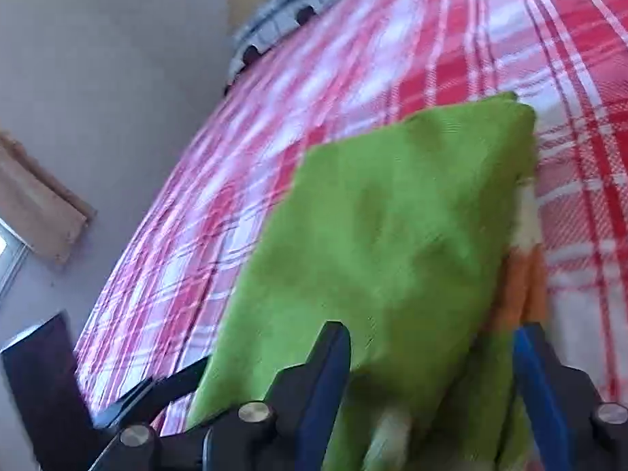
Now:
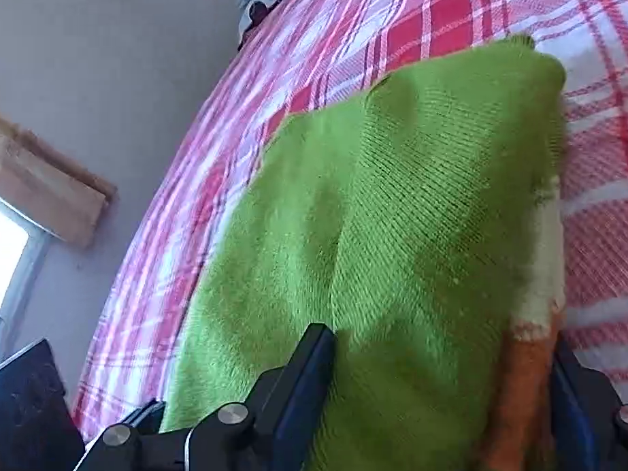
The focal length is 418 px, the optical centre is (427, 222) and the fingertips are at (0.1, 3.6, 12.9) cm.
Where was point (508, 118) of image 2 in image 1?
[499, 146]
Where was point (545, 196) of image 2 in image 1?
[524, 187]
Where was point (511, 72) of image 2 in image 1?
[503, 117]
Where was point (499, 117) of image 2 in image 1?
[494, 145]
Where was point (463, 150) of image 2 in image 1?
[470, 167]
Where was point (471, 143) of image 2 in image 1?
[476, 163]
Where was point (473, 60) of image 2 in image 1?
[477, 109]
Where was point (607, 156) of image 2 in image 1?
[565, 170]
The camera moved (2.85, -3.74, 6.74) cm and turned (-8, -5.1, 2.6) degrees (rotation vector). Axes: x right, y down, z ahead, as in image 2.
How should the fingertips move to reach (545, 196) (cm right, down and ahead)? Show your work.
Same point in image 1: (524, 187)
Lens distortion: small
Without the rotation = (524, 187) rotated by (8, 5.1, -2.6) degrees = (564, 120)
Parallax in y = 120 - 196 = -76 px
Pixels from centre = 120 - 222 = -102 px
Depth = (focal length * move down - pixels from centre * move ahead) / parallax = (418 * (-3.74) - (-102) * 6.74) / (-76) = (-1563.32 - (-687.48)) / (-76) = -875.84 / (-76) = 11.5 cm
Right of the camera = (x - centre x) * depth / focal length = (545 - 427) * 11.5 / 418 = 3.2 cm
Down from the camera = (y - centre y) * depth / focal length = (196 - 222) * 11.5 / 418 = -0.7 cm
Offset = (right, down, depth) - fingertips = (3.2, -0.7, 11.5) - (0.1, 3.6, 12.9) = (3.1, -4.3, -1.4) cm
Is that point where the fingertips would close? no
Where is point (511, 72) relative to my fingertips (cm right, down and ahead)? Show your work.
Same point in image 1: (503, 117)
Lens distortion: too large to triangulate
Estimated depth ~ 12.7 cm
Right of the camera ~ 2.7 cm
Down from the camera ~ -4.8 cm
Offset = (right, down, depth) - fingertips = (2.7, -4.8, 12.7) - (0.1, 3.6, 12.9) = (2.6, -8.4, -0.2) cm
Is that point where the fingertips would close? no
